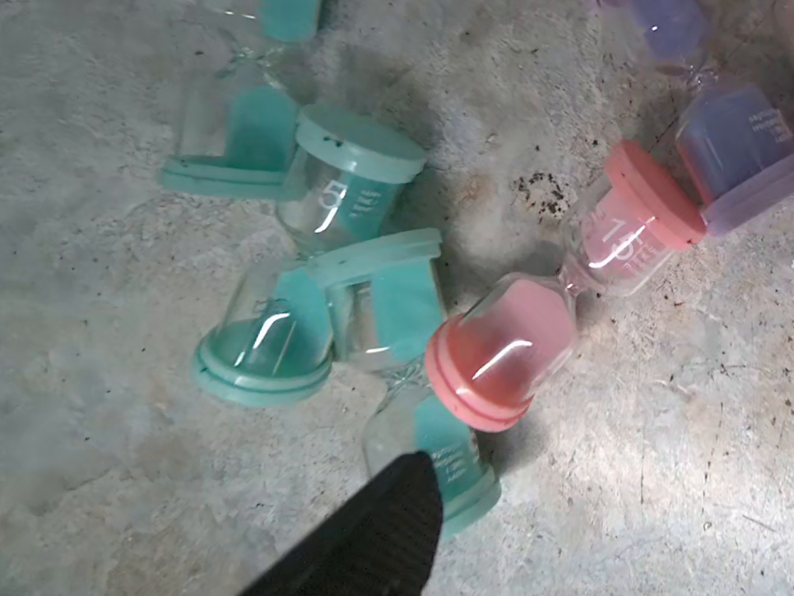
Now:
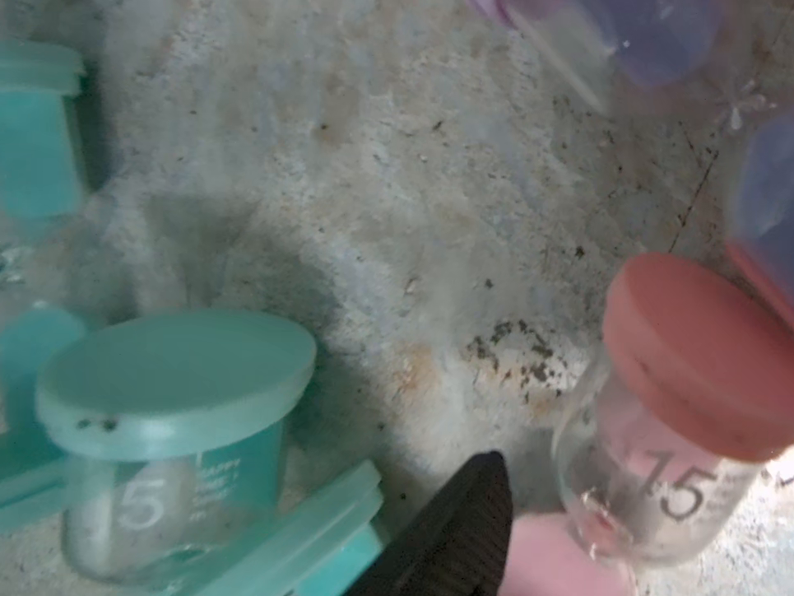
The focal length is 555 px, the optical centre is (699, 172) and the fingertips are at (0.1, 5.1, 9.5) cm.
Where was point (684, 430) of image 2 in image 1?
[635, 207]
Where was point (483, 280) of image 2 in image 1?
[534, 145]
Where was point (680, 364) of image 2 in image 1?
[640, 178]
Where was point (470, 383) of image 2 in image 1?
[509, 204]
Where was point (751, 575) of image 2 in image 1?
[643, 357]
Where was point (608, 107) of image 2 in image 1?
[634, 65]
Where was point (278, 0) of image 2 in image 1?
out of view
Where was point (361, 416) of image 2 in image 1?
[435, 208]
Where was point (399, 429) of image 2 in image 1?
[457, 222]
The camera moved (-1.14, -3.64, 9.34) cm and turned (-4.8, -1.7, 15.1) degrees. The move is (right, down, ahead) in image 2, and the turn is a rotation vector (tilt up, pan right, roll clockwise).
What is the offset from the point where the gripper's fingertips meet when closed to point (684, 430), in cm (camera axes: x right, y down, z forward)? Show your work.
In image 1: (635, 207)
Lens distortion: small
Corrected for the turn = (635, 207) rotated by (4.8, 1.7, -15.1) degrees = (657, 174)
Shift in y = 174 - 430 = -256 px
Pixels from centre = 174 - 172 = 2 px
Depth = (focal length * move down - pixels from centre * move ahead) / shift = (555 * (-3.64) - 2 * 9.34) / (-256) = (-2020.2 - 18.68) / (-256) = -2038.88 / (-256) = 8.0 cm
Right of the camera ~ -0.2 cm
Down from the camera ~ 3.5 cm
Offset = (right, down, depth) - fingertips = (-0.2, 3.5, 8.0) - (0.1, 5.1, 9.5) = (-0.3, -1.6, -1.5) cm
Between the fingers? no
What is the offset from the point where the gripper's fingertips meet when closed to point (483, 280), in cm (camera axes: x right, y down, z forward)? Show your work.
In image 1: (534, 145)
Lens distortion: small
Corrected for the turn = (534, 145) rotated by (4.8, 1.7, -15.1) degrees = (544, 141)
Shift in y = 141 - 280 = -139 px
Pixels from centre = 141 - 172 = -31 px
Depth = (focal length * move down - pixels from centre * move ahead) / shift = (555 * (-3.64) - (-31) * 9.34) / (-139) = (-2020.2 - (-289.54)) / (-139) = -1730.66 / (-139) = 12.5 cm
Right of the camera ~ -4.8 cm
Down from the camera ~ 2.2 cm
Offset = (right, down, depth) - fingertips = (-4.8, 2.2, 12.5) - (0.1, 5.1, 9.5) = (-4.9, -2.9, 3.0) cm
Between the fingers? no
